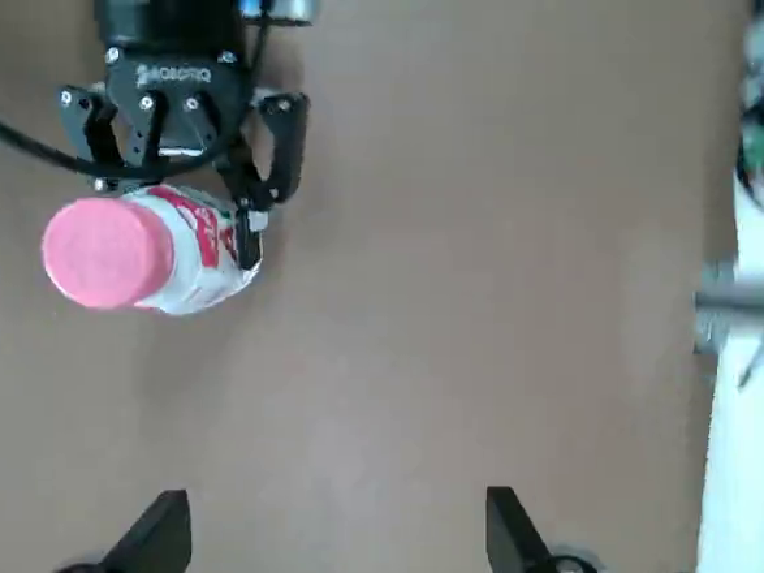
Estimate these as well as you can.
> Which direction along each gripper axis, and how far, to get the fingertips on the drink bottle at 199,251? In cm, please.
left by 7.6cm; up by 7.4cm; forward by 10.2cm
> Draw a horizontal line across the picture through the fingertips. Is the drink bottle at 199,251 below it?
no
